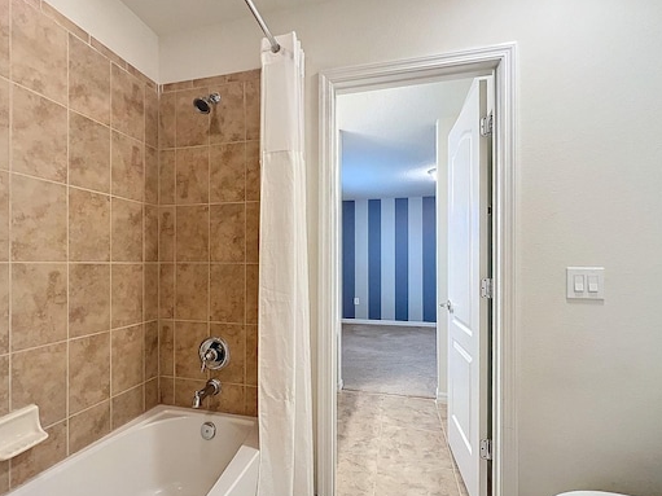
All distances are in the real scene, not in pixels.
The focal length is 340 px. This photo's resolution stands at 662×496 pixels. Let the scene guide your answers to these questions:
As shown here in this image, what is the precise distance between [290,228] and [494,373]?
3.55 feet

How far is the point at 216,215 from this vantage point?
5.60 ft

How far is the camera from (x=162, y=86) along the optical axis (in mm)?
1817

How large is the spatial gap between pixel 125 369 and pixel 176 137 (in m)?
1.21

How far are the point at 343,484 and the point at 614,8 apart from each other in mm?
2481

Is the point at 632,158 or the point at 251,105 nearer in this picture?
the point at 632,158

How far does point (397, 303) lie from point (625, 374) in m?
5.34

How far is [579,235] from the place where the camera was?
1410 mm

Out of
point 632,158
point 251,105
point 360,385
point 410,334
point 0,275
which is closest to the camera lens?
point 0,275

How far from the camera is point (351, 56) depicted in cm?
162

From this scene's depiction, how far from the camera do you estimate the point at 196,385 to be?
1703 millimetres

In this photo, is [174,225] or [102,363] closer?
[102,363]

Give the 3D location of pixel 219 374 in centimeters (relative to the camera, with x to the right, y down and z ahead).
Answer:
(-59, 67, 168)

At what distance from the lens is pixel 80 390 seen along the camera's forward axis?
129 cm

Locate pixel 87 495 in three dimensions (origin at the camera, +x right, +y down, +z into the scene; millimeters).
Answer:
(-975, 989, 1218)

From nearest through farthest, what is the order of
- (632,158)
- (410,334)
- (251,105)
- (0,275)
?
(0,275) → (632,158) → (251,105) → (410,334)

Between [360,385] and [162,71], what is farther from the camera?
[360,385]

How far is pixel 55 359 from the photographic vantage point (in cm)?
119

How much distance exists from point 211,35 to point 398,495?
262 centimetres

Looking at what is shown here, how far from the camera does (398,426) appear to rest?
254 centimetres

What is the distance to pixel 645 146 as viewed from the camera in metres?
1.38

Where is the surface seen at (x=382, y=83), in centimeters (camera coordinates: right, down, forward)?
(23, -75, 162)

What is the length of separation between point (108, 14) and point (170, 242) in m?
1.08
